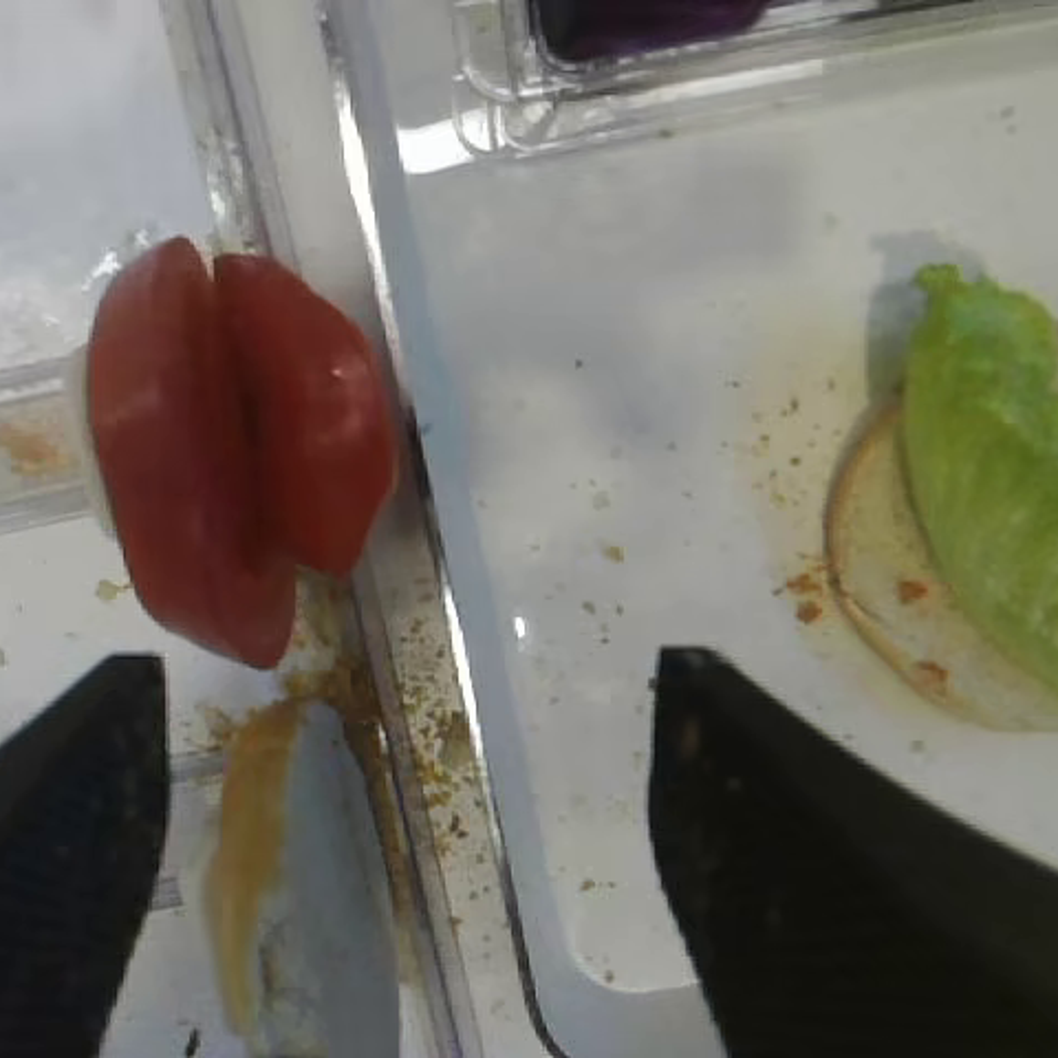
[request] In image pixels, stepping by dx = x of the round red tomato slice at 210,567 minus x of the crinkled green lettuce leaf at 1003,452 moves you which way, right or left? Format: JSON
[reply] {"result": "left"}
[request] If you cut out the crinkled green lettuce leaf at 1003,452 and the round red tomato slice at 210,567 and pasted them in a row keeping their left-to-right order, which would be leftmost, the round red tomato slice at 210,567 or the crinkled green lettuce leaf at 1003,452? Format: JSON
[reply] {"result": "the round red tomato slice"}
